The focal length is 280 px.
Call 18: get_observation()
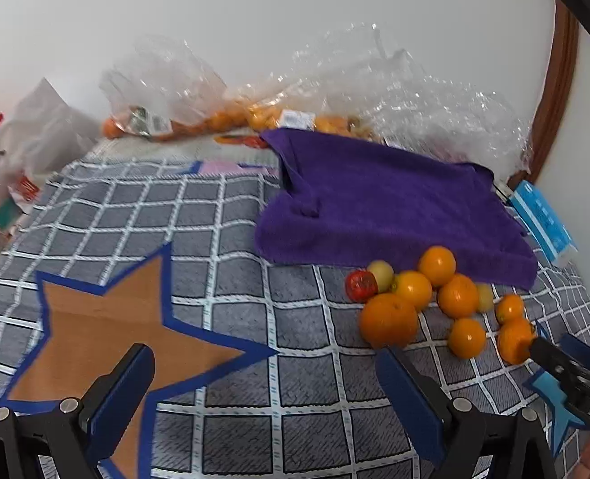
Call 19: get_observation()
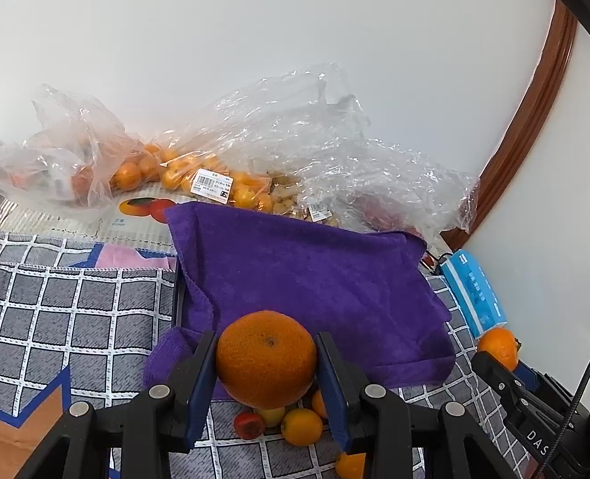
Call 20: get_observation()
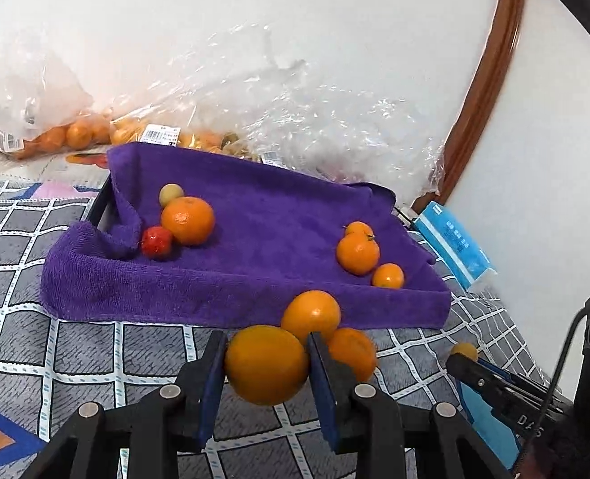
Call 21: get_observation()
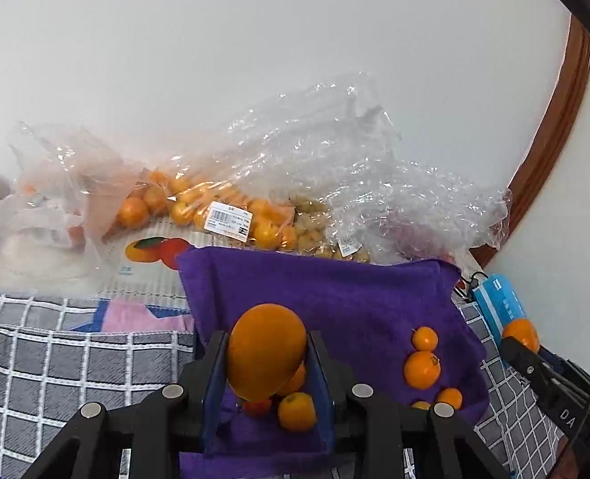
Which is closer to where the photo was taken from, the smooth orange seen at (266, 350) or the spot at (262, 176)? The smooth orange seen at (266, 350)
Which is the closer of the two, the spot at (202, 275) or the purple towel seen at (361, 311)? The spot at (202, 275)
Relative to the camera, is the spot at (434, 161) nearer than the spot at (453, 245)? No
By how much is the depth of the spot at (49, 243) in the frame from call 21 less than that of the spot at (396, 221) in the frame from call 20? 0.134m
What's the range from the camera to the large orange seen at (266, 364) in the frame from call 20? 0.093m
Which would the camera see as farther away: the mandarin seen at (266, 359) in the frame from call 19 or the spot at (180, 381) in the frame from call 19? The mandarin seen at (266, 359) in the frame from call 19
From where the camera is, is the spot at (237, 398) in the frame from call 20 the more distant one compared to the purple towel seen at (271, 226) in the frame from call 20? No
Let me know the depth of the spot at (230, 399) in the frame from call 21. 0.183m
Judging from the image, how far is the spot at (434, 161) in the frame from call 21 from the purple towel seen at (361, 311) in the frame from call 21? 0.322m
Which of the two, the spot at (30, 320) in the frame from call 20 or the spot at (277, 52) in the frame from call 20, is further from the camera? The spot at (277, 52) in the frame from call 20
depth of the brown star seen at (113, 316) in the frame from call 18 0.151m
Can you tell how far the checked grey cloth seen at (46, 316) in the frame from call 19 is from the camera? 0.165m
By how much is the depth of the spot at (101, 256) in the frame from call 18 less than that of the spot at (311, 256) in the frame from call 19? 0.176m
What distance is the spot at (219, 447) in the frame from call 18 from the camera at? 0.107m
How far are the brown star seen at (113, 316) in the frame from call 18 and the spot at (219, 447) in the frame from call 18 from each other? 0.111m
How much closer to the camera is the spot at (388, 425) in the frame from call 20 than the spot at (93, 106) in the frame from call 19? 0.143m
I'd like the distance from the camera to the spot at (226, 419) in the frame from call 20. 0.113m
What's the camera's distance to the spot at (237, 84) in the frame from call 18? 0.431m
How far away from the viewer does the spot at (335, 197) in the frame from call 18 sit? 0.296m
